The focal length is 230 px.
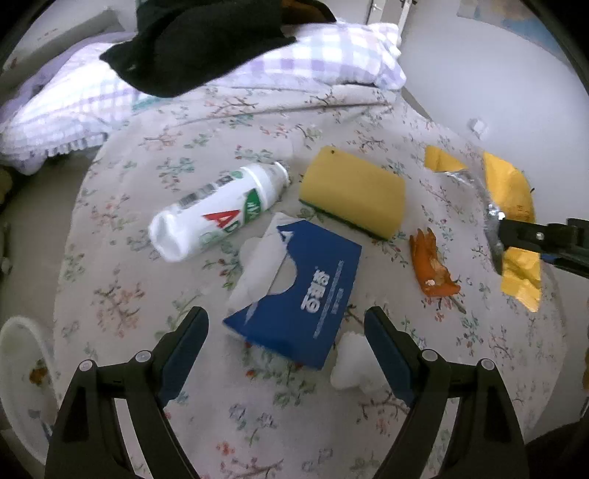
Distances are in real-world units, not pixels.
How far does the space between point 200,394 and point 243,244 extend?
0.11 m

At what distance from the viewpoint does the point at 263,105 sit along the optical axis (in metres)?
0.23

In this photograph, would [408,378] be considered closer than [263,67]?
Yes

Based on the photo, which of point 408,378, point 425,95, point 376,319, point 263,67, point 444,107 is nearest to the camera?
point 408,378

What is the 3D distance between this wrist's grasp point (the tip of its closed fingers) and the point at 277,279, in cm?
1.8

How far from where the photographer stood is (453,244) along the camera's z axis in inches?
7.69

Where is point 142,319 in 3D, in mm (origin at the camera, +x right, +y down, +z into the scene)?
(-101, 49, 127)

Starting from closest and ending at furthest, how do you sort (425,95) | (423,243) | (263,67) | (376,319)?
1. (376,319)
2. (423,243)
3. (263,67)
4. (425,95)

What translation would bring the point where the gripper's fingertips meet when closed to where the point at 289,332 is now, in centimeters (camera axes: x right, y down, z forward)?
(0.1, 1.3, -0.9)

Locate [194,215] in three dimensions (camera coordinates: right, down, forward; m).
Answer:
(-0.061, -0.021, 0.138)

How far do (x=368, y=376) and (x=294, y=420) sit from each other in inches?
2.13

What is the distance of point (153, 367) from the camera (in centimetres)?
6.1

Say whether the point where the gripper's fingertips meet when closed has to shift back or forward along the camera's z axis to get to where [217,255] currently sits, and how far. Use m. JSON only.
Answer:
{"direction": "forward", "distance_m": 0.028}

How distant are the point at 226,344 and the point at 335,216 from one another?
132 mm

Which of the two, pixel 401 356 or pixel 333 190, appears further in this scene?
pixel 333 190

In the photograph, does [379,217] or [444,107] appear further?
[444,107]

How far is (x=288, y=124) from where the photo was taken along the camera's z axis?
0.792ft

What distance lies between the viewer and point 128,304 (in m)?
0.13

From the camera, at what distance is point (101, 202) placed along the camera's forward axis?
0.17 meters

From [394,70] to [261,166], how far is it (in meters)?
0.25

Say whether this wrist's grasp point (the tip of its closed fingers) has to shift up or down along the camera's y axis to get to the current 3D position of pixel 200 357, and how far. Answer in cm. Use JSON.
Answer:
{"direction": "down", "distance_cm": 3.4}

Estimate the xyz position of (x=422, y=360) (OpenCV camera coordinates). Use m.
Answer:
(0.049, 0.040, 0.064)

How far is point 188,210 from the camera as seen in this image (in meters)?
0.14

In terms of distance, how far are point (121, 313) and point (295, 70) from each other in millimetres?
306

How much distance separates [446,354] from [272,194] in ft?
0.63

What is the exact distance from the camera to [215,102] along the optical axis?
0.22 metres

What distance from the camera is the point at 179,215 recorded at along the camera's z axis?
134mm
